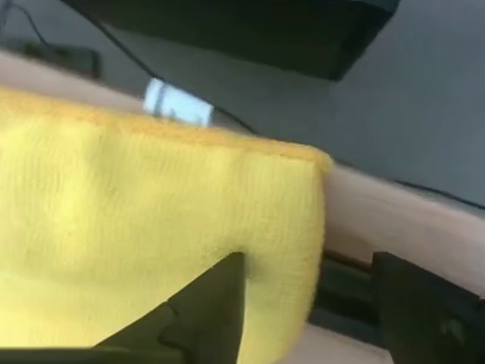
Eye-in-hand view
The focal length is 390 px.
Q: What left/right and up/down correction puts the yellow towel at pixel <68, 221> dead ahead of the jaws? In inches, please.
A: 2.8 inches to the left, 0.3 inches up.
Q: What's the z-distance of the yellow towel at pixel <68, 221> from the camera? In inches, please.
A: Roughly 4.6 inches.
